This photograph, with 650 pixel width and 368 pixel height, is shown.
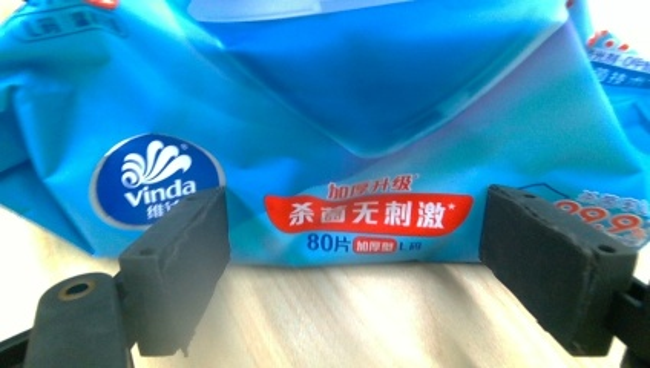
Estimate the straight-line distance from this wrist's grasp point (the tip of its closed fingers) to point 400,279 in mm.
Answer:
31

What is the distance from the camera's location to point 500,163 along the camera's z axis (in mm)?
84

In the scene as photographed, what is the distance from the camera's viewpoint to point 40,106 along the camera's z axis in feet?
0.252

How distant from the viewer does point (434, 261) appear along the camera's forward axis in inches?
4.52

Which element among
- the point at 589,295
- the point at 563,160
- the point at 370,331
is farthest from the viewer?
the point at 370,331

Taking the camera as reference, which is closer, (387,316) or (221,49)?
(221,49)

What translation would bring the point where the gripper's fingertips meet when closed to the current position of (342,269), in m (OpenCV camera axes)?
(-0.002, 0.021, 0.004)

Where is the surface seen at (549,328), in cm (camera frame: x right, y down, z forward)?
(4.9, 3.1, 7.1)

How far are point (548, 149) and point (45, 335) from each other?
110 mm

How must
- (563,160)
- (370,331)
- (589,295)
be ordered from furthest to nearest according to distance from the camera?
(370,331) > (563,160) > (589,295)

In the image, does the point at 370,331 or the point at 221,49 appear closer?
the point at 221,49

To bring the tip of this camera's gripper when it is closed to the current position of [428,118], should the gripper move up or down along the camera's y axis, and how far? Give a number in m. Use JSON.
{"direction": "up", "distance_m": 0.026}

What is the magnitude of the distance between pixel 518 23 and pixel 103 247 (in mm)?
121

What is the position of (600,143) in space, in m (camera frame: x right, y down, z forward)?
(0.073, -0.011, 0.086)

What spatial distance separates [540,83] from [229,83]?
0.266ft

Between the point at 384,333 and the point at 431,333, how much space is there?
0.60 inches

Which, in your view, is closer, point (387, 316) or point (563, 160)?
point (563, 160)

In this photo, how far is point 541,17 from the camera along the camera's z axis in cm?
7.7

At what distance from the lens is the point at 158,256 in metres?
0.060

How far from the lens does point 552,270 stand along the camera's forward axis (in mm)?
69

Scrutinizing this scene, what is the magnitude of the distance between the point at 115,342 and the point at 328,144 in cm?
6.5

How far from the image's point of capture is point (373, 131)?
0.091 meters

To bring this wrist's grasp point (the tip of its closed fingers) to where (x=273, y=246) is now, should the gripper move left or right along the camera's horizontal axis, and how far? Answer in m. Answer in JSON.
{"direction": "left", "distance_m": 0.024}

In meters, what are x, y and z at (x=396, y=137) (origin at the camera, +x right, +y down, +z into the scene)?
(0.020, -0.013, 0.093)

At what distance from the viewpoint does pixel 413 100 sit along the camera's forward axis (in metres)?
0.087

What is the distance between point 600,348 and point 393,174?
0.059 metres

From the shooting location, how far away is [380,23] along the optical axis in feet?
0.252
